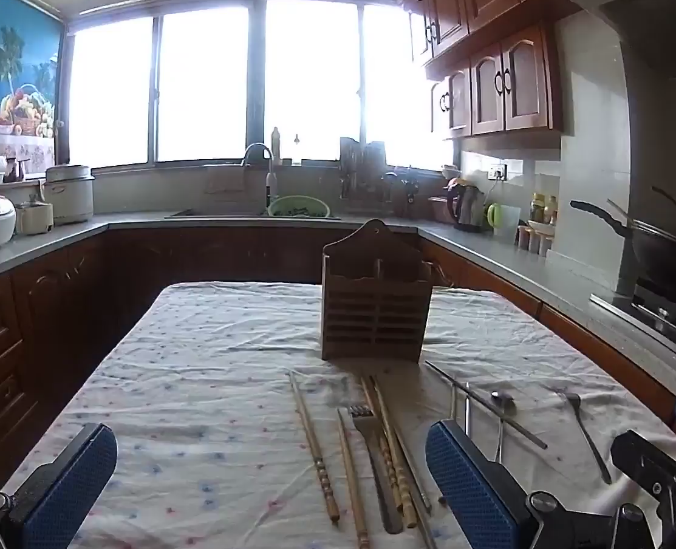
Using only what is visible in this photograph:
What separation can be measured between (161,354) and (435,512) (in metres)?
0.394

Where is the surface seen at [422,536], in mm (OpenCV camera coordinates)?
(73, 189, 225)

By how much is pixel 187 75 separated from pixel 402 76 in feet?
4.527

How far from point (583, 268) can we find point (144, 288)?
177.9cm

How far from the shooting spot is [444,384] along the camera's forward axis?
17.97 inches

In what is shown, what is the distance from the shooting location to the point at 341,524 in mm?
234

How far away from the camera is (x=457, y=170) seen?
7.431 ft

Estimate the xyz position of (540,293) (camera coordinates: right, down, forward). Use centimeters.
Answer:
(49.1, 3.1, 81.0)

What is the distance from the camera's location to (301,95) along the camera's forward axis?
217.8 cm

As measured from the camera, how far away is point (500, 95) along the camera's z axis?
1351 millimetres

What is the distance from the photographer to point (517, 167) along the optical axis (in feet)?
5.622

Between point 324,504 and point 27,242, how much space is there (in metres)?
1.384

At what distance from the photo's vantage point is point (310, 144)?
224.3 centimetres

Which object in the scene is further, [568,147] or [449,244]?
[449,244]

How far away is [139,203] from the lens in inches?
79.10

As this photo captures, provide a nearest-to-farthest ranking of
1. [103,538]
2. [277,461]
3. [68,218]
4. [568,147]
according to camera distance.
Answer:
1. [103,538]
2. [277,461]
3. [568,147]
4. [68,218]

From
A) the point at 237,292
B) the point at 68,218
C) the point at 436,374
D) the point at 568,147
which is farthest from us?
the point at 68,218

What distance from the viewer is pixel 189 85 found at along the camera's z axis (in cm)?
206.3

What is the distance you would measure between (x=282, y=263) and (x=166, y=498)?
143.8cm

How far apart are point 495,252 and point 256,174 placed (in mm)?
1383

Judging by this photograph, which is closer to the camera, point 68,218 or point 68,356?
point 68,356

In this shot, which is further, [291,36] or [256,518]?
[291,36]

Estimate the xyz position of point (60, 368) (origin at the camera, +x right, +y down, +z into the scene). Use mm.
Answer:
(-1010, 331, 1070)
